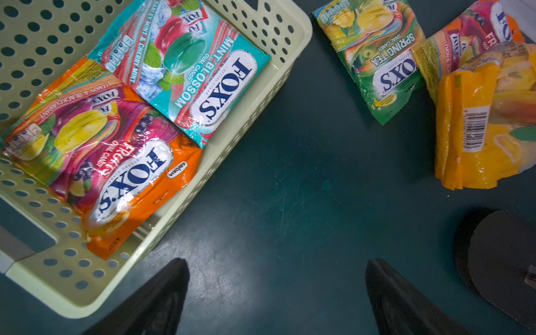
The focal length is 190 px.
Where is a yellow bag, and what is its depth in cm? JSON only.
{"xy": [486, 99], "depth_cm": 20.5}
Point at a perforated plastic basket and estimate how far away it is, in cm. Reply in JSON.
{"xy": [51, 30], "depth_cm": 17.7}
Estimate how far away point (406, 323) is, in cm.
6.2
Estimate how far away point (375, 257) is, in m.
0.257
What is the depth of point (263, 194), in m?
0.245
